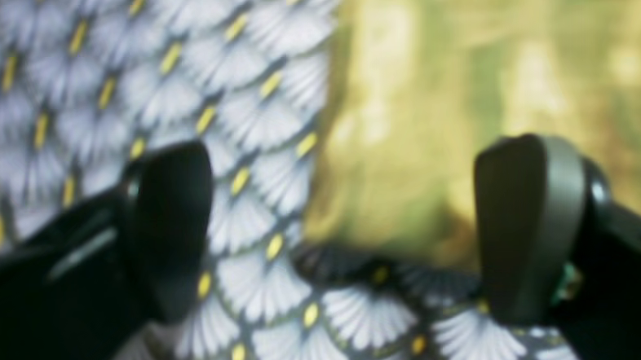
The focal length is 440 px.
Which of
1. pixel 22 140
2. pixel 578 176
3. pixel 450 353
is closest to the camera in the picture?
pixel 578 176

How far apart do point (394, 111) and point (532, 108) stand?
0.056m

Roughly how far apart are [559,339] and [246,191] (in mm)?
127

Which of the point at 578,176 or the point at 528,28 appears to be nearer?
the point at 578,176

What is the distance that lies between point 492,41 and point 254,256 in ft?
0.412

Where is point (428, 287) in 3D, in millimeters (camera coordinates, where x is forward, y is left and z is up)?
(158, -40, -40)

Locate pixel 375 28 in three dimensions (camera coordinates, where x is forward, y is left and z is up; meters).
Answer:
(0.172, -0.022, 0.058)

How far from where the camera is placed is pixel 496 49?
0.175m

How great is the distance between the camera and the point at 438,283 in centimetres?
15.8

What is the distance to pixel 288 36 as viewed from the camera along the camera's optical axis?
179 millimetres

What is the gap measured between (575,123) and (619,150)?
1.9 cm

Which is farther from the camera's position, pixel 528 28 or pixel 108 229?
pixel 528 28

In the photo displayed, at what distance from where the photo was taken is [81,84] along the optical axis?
17.8 centimetres

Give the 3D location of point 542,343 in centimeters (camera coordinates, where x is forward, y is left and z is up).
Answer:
(15.3, -8.0, -5.9)

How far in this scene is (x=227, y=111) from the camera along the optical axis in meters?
0.174

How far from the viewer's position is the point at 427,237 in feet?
0.486

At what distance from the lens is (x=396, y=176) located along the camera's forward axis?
0.155m

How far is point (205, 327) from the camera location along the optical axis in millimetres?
158

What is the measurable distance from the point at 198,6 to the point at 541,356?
186mm

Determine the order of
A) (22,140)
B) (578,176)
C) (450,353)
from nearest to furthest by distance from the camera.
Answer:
(578,176) < (450,353) < (22,140)

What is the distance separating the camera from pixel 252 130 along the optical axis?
173 millimetres

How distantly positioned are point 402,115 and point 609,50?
91 mm

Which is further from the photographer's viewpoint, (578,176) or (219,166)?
(219,166)
